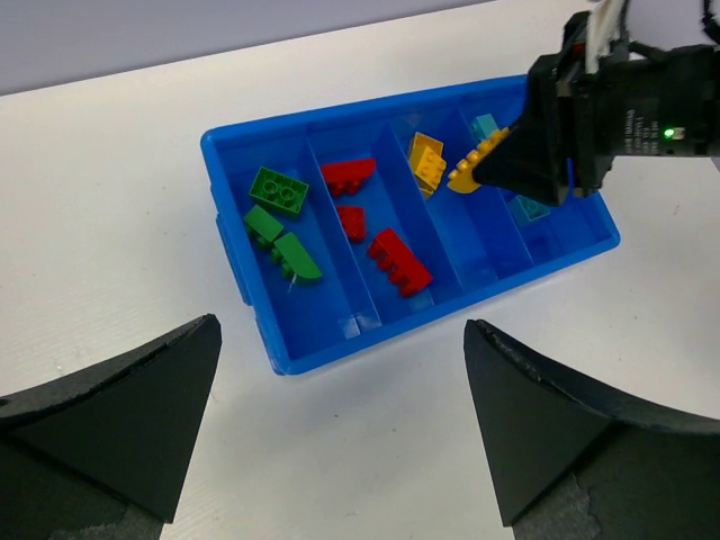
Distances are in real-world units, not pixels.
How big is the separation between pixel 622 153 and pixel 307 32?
0.373 m

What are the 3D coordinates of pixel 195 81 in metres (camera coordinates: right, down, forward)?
(-0.165, -0.193, 0.441)

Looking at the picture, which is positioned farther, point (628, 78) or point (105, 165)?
point (105, 165)

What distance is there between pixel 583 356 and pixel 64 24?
57.8 centimetres

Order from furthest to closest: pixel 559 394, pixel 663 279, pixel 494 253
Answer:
pixel 663 279
pixel 494 253
pixel 559 394

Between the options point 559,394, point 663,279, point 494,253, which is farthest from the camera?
point 663,279

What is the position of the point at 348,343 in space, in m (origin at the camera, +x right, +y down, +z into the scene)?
(-0.007, 0.052, 0.321)

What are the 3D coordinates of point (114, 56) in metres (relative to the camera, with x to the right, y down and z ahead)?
(-0.229, -0.203, 0.409)

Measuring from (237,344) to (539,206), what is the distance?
1.131ft

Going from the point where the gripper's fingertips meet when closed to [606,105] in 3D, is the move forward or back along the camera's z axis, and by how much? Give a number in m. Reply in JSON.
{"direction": "forward", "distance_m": 0.108}

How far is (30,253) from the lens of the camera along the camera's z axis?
0.357 meters

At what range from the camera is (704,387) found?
0.502 m

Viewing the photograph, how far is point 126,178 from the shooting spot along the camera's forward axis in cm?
39.5

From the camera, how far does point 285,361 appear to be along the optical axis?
11.96 inches

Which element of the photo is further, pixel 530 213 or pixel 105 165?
pixel 530 213

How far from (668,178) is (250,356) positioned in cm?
58.7

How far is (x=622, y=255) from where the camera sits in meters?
0.526

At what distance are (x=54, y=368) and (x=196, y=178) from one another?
0.198 m

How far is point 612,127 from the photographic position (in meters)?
0.261

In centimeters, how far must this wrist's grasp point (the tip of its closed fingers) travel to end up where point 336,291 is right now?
26.2

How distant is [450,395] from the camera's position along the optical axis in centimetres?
41.8

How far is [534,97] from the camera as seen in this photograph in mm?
267

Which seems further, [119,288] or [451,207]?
[451,207]

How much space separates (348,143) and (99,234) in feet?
0.779

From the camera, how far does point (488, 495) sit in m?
0.400

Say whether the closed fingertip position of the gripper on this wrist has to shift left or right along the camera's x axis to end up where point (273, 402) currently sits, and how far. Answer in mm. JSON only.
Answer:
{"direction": "left", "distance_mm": 66}

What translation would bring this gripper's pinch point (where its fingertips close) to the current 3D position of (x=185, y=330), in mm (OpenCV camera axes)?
(-44, -1, -24)
